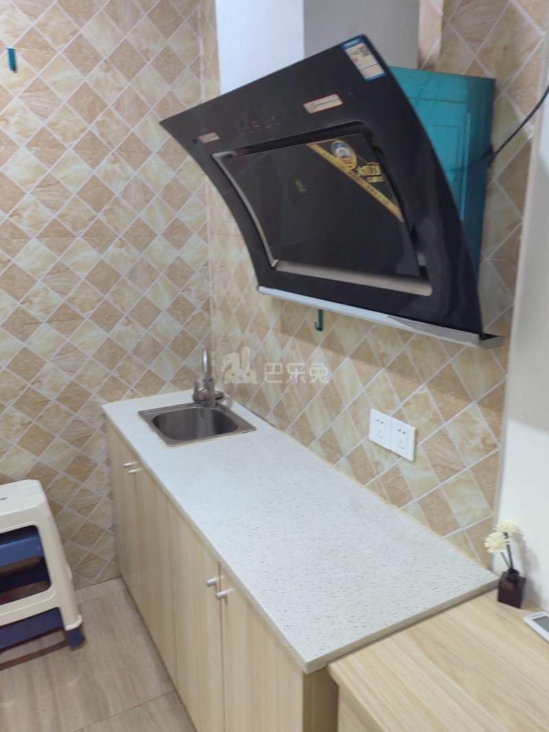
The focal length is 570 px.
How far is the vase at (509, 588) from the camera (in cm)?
118.4
